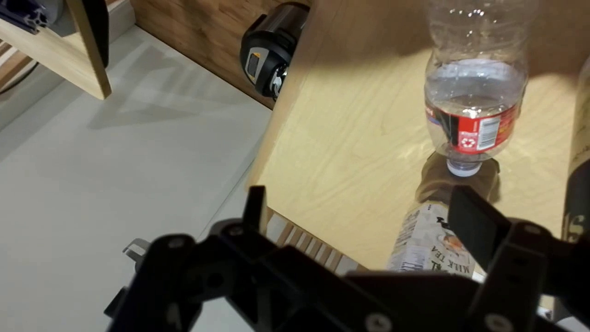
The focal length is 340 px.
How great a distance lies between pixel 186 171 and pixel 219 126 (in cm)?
28.4

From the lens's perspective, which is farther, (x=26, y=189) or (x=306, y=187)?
(x=26, y=189)

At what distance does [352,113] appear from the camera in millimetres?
377

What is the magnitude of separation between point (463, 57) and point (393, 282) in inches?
9.07

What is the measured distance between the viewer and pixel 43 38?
0.510 meters

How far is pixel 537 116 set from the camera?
28.1 centimetres

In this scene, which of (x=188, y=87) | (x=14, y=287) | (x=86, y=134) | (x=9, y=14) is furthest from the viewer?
(x=188, y=87)

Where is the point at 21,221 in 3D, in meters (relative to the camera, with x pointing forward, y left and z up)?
(1.323, 1.076, -0.215)

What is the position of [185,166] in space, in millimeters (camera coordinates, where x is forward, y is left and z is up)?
(1559, 517, 2)

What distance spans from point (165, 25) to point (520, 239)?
1.806 metres

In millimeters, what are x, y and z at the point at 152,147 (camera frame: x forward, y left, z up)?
(1553, 663, 87)

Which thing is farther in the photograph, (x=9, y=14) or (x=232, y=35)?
(x=232, y=35)

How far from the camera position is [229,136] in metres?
1.670

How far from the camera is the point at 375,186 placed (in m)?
0.470

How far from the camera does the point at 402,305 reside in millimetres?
85

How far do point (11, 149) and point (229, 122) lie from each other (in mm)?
909

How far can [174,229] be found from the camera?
144.2 centimetres

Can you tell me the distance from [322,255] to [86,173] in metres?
1.075

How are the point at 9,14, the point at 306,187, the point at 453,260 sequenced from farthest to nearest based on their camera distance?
1. the point at 306,187
2. the point at 9,14
3. the point at 453,260

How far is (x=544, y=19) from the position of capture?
0.738 feet

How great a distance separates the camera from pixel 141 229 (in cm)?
141.3

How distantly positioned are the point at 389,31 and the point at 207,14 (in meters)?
1.355

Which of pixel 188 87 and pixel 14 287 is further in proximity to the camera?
pixel 188 87
